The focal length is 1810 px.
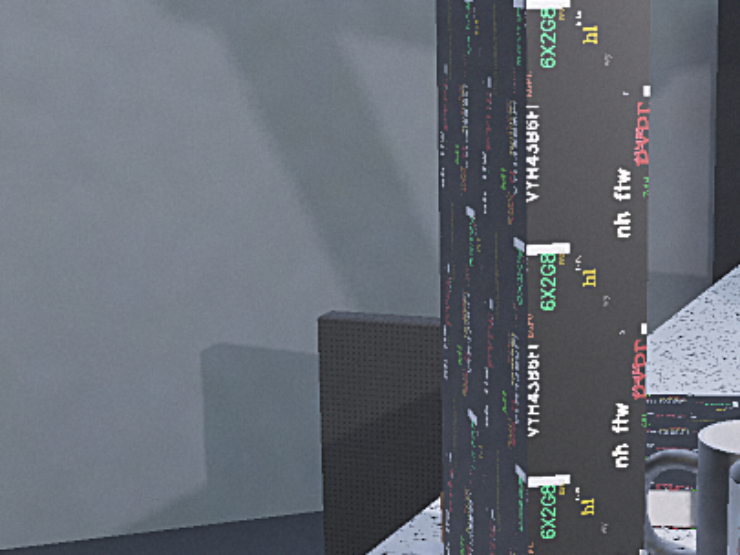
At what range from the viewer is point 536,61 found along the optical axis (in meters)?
0.73

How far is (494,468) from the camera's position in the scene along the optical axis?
827mm

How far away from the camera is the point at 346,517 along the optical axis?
2.69 metres

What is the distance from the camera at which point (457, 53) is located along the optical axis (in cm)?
86.6

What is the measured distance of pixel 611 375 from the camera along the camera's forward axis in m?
0.76

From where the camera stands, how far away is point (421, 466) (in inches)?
103.57

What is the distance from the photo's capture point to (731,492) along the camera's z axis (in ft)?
2.48
